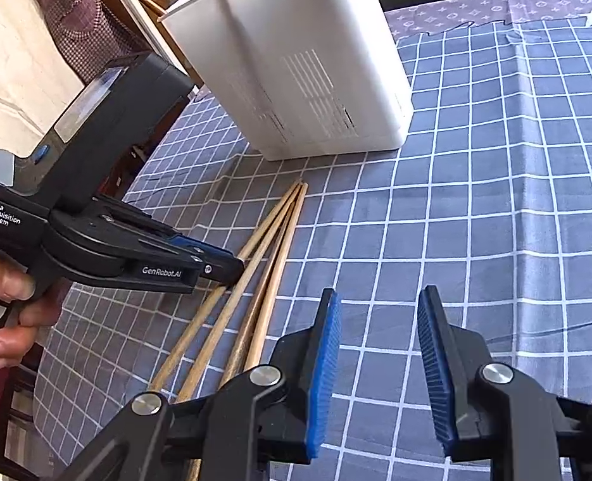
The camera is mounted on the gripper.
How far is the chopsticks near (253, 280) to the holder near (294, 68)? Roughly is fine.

144 millimeters

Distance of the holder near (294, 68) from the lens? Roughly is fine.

234 millimeters

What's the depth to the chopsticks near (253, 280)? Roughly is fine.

268 millimeters

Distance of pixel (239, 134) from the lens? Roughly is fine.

401 millimeters

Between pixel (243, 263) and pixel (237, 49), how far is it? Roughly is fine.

146 millimeters

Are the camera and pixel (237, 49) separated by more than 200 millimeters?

Yes

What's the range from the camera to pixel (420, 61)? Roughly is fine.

326 millimeters

